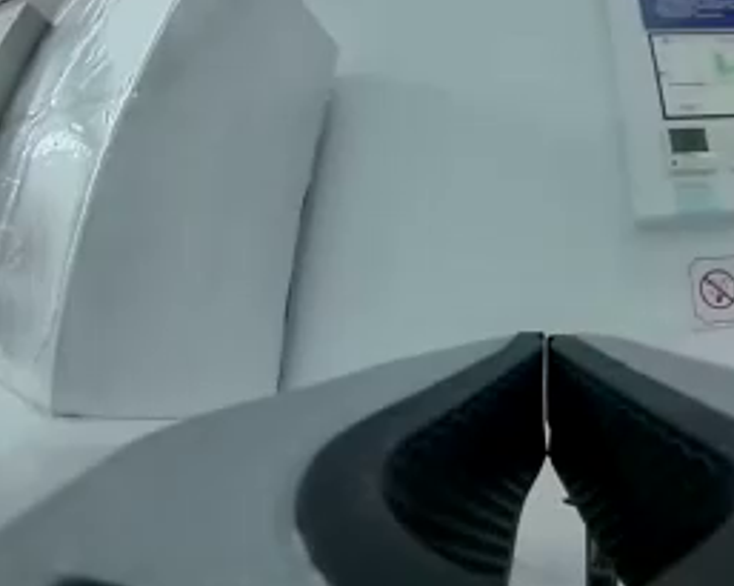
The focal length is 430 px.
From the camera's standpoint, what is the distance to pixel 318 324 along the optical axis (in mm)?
793

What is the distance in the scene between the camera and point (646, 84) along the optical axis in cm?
57.7

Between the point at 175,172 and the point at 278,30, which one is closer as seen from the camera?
the point at 175,172

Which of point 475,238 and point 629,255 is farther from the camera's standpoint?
point 475,238

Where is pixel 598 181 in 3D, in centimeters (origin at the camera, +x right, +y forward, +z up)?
(37.8, 63.4, 17.0)

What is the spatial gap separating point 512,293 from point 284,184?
1.328 ft

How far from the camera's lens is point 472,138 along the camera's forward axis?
73.6cm

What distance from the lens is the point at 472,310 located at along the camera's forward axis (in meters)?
0.695

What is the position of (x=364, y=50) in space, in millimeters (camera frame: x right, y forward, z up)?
(-36, 872, 517)

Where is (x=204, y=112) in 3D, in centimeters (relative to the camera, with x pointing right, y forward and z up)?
(-22.6, 56.2, 21.7)

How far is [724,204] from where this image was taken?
0.506 meters

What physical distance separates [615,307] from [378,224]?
1.388 feet

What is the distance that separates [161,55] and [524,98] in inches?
23.40

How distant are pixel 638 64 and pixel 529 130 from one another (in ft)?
0.812

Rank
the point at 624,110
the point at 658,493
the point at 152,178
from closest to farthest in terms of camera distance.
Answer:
the point at 658,493 → the point at 152,178 → the point at 624,110

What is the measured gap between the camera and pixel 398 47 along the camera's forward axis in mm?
839

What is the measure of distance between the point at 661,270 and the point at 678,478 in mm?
655

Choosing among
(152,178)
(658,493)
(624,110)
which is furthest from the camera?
(624,110)

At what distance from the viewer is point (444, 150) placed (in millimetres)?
756

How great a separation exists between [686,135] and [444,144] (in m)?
0.442

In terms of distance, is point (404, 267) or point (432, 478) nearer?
point (432, 478)

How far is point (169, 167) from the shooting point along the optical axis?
0.534 metres

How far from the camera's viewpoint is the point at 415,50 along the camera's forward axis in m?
0.820
